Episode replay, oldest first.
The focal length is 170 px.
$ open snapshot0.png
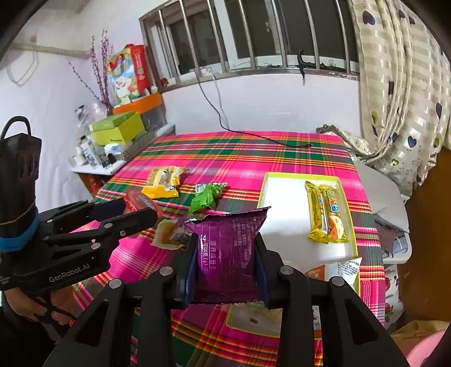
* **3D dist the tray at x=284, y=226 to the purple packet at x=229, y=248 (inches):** 8.0
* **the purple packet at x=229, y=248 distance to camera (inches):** 3.7
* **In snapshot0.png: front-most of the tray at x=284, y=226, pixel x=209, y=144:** tray at x=284, y=226
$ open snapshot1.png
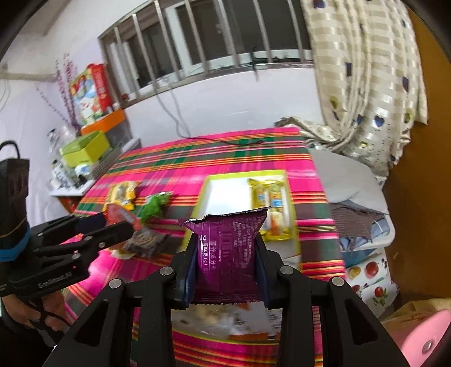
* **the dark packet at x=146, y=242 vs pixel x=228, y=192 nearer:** dark packet at x=146, y=242
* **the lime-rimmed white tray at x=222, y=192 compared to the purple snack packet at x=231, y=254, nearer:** purple snack packet
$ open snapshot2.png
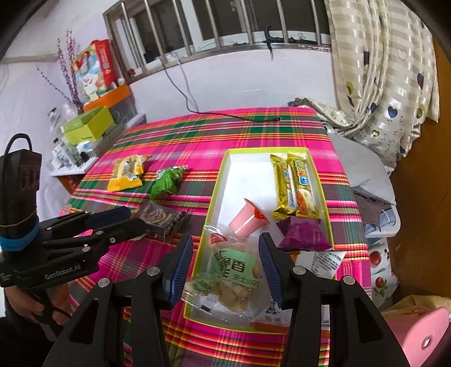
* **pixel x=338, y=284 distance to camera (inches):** 2.6
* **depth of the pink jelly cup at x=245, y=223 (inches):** 8.1
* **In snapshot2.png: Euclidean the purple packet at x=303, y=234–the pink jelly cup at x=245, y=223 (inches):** 2.8
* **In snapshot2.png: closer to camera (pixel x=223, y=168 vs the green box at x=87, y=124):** pixel x=223, y=168
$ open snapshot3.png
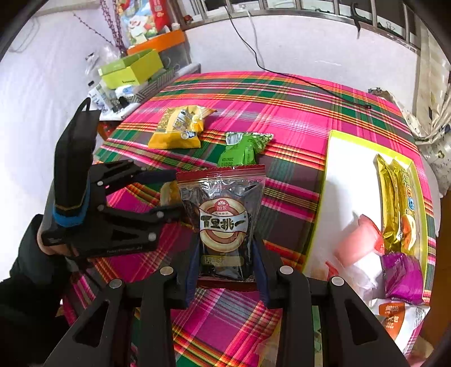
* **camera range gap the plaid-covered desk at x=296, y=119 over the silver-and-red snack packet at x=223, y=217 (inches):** 6.2
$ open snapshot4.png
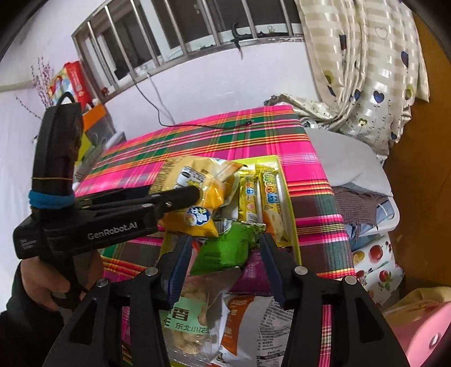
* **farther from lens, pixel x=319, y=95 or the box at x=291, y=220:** pixel x=319, y=95
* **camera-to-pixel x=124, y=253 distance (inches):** 9.6
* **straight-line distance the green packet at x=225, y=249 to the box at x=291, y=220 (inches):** 3.2
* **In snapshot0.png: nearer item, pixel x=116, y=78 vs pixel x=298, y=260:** pixel x=298, y=260
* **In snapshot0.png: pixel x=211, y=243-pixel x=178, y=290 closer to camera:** pixel x=178, y=290
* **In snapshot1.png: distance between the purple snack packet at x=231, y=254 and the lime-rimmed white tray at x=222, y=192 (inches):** 10.1
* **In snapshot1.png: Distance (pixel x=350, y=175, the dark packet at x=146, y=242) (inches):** 27.7
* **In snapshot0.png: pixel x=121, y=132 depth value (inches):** 24.3
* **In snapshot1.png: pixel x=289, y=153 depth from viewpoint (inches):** 16.4
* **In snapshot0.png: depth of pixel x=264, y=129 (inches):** 30.9
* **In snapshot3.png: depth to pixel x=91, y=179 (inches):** 5.9
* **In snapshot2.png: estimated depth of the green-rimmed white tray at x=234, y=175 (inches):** 12.3
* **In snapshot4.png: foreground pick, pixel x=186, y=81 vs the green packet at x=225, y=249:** green packet at x=225, y=249
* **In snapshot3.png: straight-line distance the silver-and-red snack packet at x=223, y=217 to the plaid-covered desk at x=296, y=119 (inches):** 9.8
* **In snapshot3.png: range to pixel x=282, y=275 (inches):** 2.8
